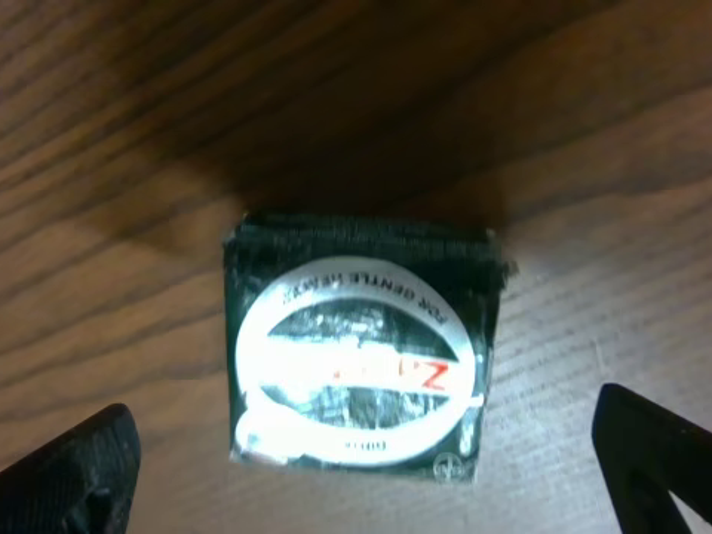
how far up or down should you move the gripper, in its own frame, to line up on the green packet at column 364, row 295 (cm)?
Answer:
Go 2.0 cm up.
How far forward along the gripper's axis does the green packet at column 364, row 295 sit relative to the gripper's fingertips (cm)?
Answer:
The green packet at column 364, row 295 is 2.3 cm ahead.
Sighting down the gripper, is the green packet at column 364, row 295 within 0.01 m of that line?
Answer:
No
